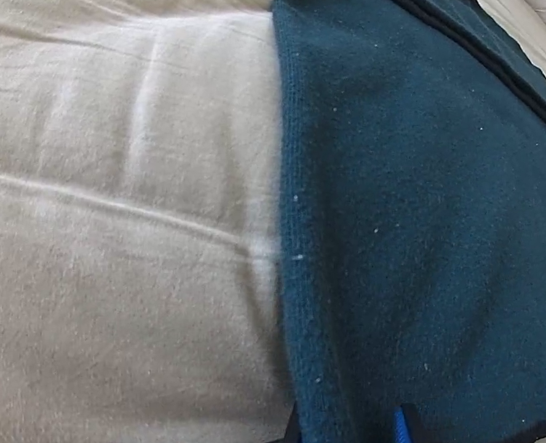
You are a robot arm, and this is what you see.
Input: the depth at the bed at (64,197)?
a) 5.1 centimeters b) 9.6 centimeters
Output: b)
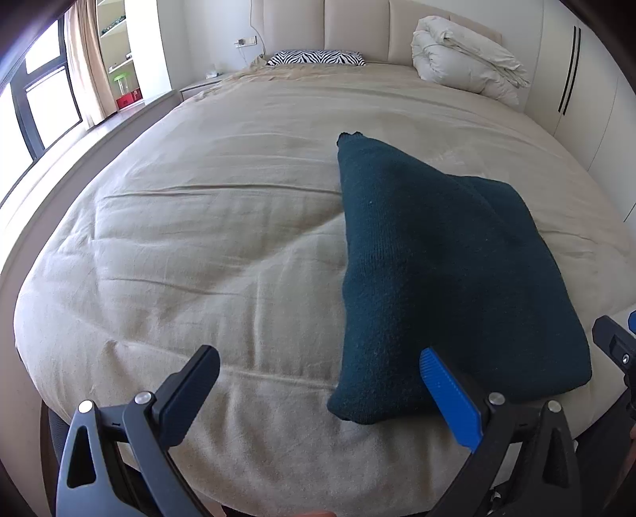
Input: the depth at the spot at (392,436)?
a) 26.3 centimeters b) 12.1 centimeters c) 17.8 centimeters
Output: b)
